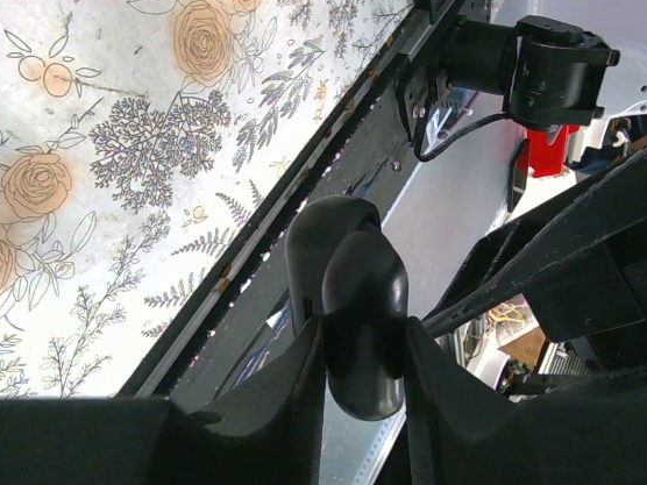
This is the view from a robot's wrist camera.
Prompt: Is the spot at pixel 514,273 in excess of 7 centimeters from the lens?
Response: yes

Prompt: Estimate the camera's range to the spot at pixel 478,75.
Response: Roughly 46.7 centimeters.

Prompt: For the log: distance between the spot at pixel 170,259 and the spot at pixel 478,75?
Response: Roughly 33.9 centimeters.

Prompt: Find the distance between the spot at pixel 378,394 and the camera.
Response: The depth is 13.7 centimeters.

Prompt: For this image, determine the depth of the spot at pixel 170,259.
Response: Somewhere near 28.8 centimeters.

